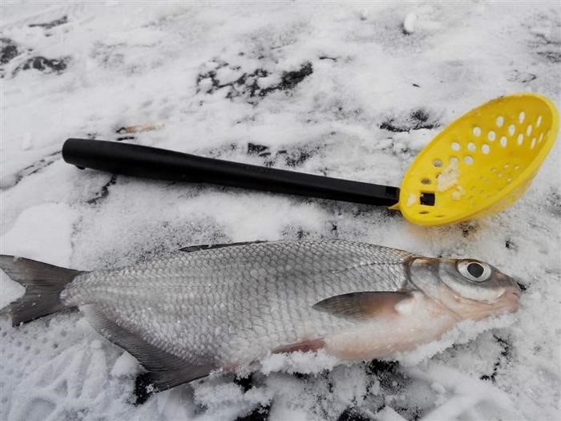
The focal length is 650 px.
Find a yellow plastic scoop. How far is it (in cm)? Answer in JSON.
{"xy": [427, 186], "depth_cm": 40.9}
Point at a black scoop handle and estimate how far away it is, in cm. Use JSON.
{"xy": [216, 172], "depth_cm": 42.0}
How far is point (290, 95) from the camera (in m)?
0.49
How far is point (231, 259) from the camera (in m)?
0.36
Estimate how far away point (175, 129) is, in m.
0.48
